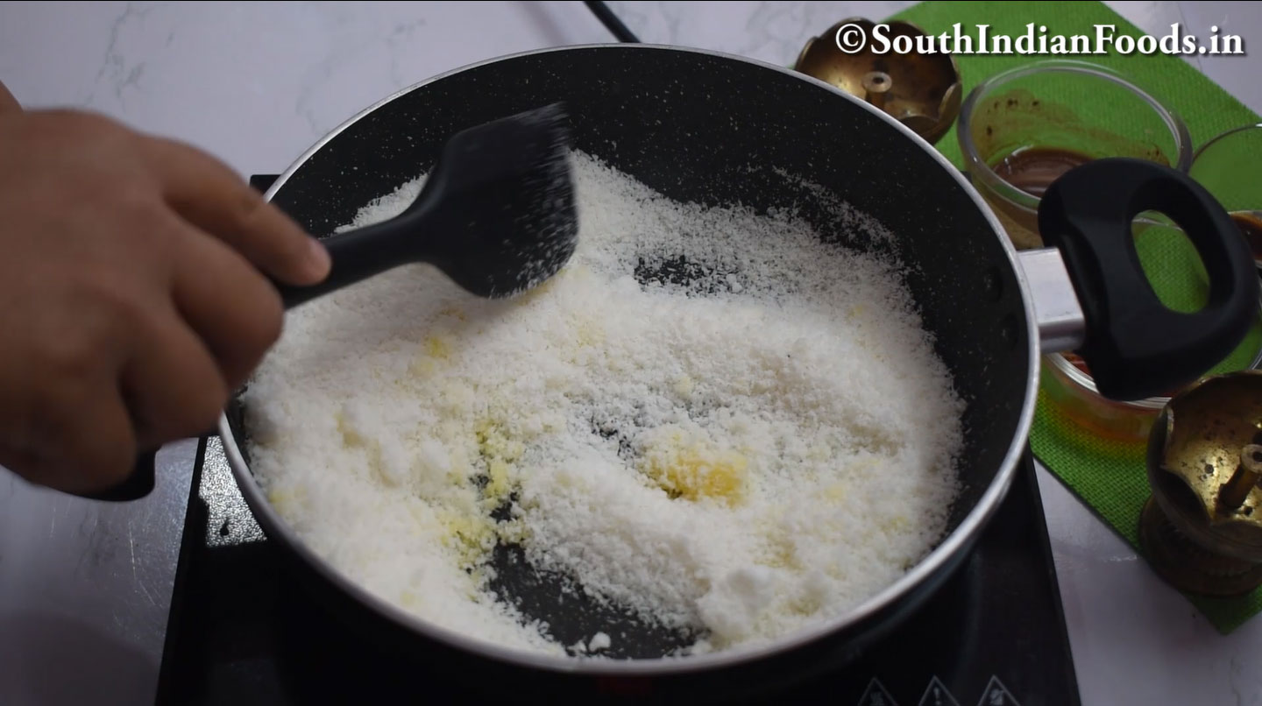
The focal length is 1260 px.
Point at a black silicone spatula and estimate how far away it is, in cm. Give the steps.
Location: (458, 226)
Edges: (88, 494), (568, 146)
Span in pixels = √((568 - 88)² + (494 - 146)²) = 593 px
Actual span ≈ 20.8 cm
Distance from the camera = focal length × actual span / span in pixels = 1260 × 20.8 / 593 = 44.2 cm
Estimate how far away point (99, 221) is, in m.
0.316
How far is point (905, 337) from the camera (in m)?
0.467
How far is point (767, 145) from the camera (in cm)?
50.3
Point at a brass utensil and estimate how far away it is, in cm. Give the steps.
Location: (889, 77)
Edges: (806, 43), (958, 105)
Span in pixels = √((958 - 806)² + (105 - 43)²) = 164 px
Actual span ≈ 7.2 cm
Distance from the camera = focal length × actual span / span in pixels = 1260 × 7.2 / 164 = 55.3 cm
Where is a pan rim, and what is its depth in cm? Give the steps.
Location: (691, 660)
Edges: (255, 516), (1031, 396)
Span in pixels = √((1031 - 255)² + (516 - 396)²) = 785 px
Actual span ≈ 21.5 cm
Distance from the camera = focal length × actual span / span in pixels = 1260 × 21.5 / 785 = 34.5 cm
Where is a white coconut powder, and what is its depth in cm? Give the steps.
Location: (619, 427)
Edges: (255, 431), (957, 421)
Span in pixels = √((957 - 255)² + (431 - 421)²) = 702 px
Actual span ≈ 24.8 cm
Distance from the camera = focal length × actual span / span in pixels = 1260 × 24.8 / 702 = 44.5 cm
